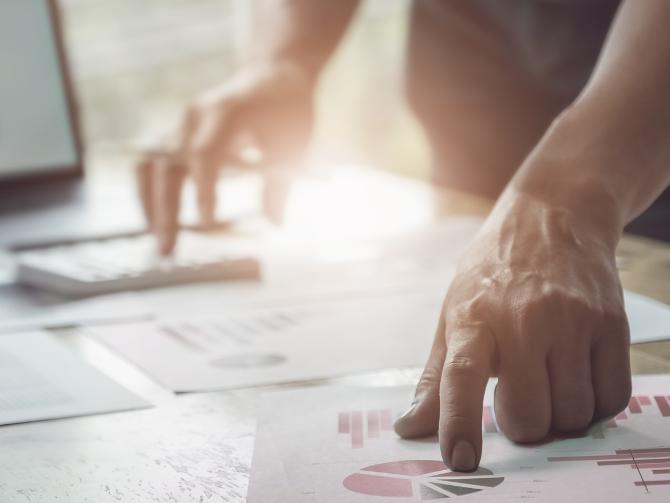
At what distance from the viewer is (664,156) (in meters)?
0.59

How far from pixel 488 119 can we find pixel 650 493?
1.10 m

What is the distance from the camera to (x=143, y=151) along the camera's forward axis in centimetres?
118

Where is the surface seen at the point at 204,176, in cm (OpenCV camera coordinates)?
(-17, -10, 116)

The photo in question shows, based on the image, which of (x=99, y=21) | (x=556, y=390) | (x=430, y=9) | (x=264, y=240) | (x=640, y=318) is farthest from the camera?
(x=99, y=21)

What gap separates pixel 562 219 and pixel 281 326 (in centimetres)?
28

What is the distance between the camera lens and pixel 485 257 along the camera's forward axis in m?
0.52

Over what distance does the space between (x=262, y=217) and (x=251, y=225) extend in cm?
4

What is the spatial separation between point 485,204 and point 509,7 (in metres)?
0.30

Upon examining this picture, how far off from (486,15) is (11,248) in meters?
0.79

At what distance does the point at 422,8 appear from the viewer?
152cm

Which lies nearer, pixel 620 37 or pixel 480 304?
pixel 480 304

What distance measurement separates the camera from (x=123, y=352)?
67cm

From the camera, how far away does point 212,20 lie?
3861mm

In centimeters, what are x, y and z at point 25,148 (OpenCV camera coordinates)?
(-50, -17, 142)

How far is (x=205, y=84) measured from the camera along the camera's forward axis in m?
3.89

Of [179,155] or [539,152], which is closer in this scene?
[539,152]

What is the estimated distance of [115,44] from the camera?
3760 millimetres

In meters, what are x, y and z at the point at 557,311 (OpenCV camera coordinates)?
(0.11, 0.03, 0.47)

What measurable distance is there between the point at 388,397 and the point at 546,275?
0.12 metres

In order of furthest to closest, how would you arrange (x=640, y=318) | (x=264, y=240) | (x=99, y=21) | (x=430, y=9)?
(x=99, y=21) → (x=430, y=9) → (x=264, y=240) → (x=640, y=318)

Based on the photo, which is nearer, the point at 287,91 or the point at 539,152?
the point at 539,152

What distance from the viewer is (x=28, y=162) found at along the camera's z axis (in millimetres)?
1419
